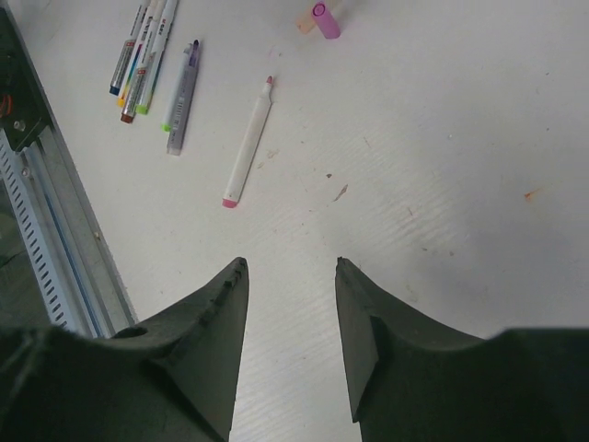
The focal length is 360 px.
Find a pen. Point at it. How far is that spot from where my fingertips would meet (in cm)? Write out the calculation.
Where the fingertips would meet: pixel (292, 266), depth ≈ 14.9 cm
Pen: pixel (190, 68), depth ≈ 31.8 cm
Ahead = object depth - fingertip depth = 31.8 - 14.9 = 16.9 cm
Right of the fingertips ≈ -9.2 cm
Down from the fingertips ≈ -15.6 cm
Distance = √(ahead² + right² + down²) = √(16.9² + (-9.2)² + (-15.6)²) = 24.8 cm
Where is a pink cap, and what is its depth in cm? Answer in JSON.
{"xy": [326, 22], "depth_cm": 25.1}
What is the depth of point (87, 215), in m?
0.39
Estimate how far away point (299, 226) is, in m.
0.28
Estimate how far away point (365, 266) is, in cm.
25.4
